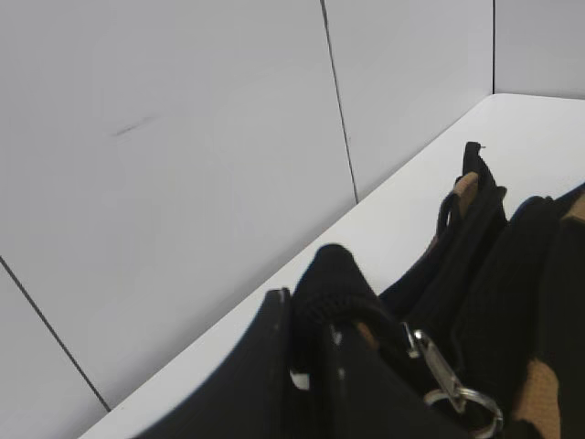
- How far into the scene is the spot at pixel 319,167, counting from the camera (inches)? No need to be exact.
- The spot at pixel 319,167 sits about 21in away.
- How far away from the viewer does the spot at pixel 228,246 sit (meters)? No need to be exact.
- 0.46m, roughly.
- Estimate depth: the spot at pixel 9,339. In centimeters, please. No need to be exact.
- Maybe 33cm.
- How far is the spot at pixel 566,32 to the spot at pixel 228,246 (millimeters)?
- Somewhere around 608mm.
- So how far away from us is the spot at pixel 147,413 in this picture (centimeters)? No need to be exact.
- About 39cm.
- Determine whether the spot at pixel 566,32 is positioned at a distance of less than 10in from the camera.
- no
